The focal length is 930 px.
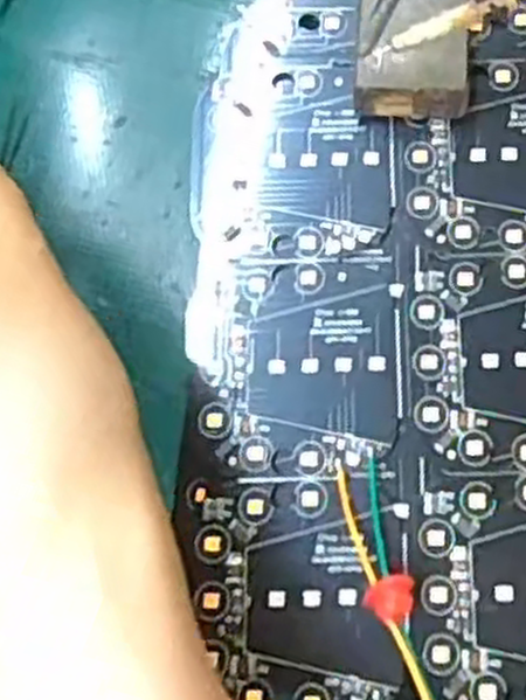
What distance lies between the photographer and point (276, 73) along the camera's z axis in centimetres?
25.2

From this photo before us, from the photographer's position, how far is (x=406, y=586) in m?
0.226

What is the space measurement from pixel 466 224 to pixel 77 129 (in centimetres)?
13.1

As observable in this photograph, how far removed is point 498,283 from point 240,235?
0.227ft

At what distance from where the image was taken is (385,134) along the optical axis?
245 millimetres

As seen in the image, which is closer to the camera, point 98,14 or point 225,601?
point 225,601

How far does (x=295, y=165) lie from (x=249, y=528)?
0.303 ft

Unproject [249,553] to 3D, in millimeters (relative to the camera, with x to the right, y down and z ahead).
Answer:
(-2, 47, 245)

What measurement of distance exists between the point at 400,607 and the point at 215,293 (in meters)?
0.087

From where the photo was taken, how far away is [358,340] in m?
0.244

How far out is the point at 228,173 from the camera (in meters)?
0.250

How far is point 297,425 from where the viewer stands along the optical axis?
9.64 inches

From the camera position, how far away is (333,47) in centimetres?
25.1

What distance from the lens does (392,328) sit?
243 millimetres

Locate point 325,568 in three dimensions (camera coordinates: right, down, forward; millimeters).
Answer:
(16, 51, 241)

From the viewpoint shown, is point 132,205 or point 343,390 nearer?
point 343,390

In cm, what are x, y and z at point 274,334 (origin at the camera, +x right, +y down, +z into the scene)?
(0.3, -0.5, 24.6)

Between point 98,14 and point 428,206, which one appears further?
point 98,14

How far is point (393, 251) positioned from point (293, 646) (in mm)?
97

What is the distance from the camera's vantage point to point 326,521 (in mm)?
242

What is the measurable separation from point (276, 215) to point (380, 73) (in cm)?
4.8
